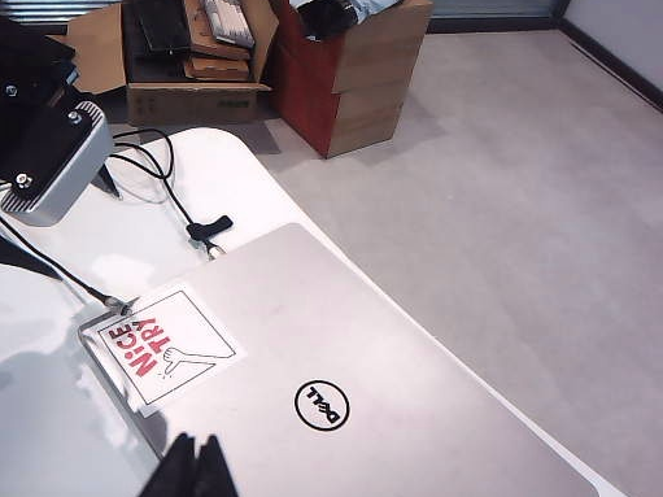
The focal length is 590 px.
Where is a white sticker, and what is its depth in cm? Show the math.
Pixel: (168, 345)
Opposite edges: (107, 376), (211, 313)
Size in the image = sqrt((211 - 107)**2 + (376 - 313)**2) = 122 px
Real size ~ 9.3 cm
Distance = focal length * real size / size in the image = 590 * 9.3 / 122 = 45.0 cm
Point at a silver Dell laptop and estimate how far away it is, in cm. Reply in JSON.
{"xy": [358, 436], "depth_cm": 41.6}
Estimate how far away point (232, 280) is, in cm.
50.8
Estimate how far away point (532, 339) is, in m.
1.402
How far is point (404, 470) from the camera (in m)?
0.401
